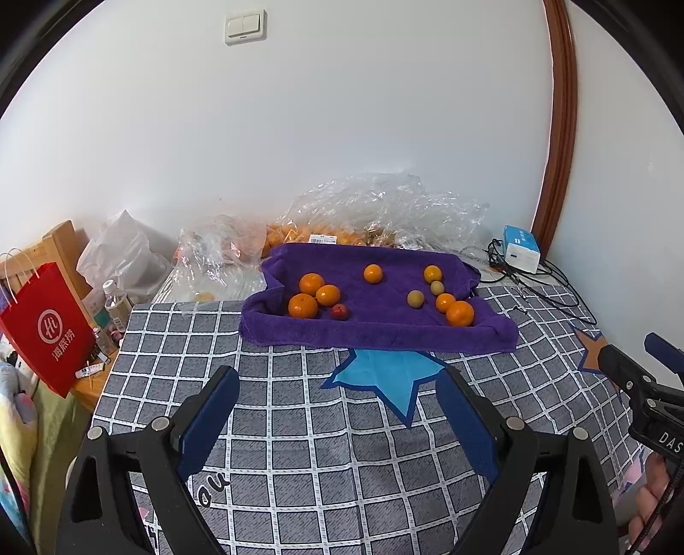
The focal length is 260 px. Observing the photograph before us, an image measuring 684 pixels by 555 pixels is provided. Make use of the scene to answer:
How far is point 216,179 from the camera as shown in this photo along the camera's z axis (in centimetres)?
51.7

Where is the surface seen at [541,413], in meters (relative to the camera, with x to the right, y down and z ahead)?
(0.259, 0.149, 0.235)

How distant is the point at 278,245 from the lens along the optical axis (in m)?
0.487

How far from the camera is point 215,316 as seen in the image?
0.366 m

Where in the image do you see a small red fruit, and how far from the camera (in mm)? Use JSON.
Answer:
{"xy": [340, 311], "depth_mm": 362}

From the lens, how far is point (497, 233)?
2.070 feet

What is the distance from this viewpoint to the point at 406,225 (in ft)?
1.718

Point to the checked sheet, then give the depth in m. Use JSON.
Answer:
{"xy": [299, 444], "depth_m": 0.230}

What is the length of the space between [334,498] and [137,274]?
0.594 metres

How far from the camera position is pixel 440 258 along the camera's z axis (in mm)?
468

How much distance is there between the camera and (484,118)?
1.471 ft

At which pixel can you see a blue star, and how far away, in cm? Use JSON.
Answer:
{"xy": [384, 376], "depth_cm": 30.3}

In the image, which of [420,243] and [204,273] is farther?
[420,243]

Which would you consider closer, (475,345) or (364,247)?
(475,345)

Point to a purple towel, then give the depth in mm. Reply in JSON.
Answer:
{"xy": [375, 329], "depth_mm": 319}

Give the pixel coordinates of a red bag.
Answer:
(46,329)

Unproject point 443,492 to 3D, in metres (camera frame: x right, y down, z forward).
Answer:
(0.101, 0.188, 0.185)

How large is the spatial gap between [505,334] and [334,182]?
15.98 inches

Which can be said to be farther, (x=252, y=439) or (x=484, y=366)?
(x=484, y=366)

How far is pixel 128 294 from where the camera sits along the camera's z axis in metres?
0.464

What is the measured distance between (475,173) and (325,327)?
53.7cm

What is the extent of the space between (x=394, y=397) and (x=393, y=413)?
0.021m
